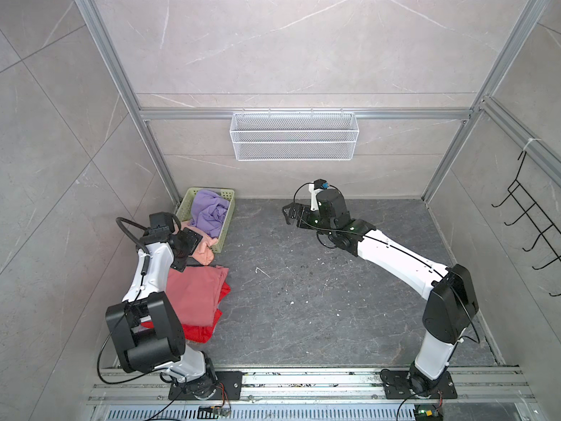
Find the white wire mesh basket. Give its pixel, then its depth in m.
(256, 139), 0.953 m
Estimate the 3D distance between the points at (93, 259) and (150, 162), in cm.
46.5
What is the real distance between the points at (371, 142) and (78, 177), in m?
0.97
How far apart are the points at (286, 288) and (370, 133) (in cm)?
66.7
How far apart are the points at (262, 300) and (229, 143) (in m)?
0.55
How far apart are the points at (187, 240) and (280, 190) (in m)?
0.55
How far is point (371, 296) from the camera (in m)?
0.93
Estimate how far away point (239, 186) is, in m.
1.22
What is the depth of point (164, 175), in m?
1.12
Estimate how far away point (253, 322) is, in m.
0.87
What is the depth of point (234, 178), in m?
1.17
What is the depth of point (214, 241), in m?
0.95
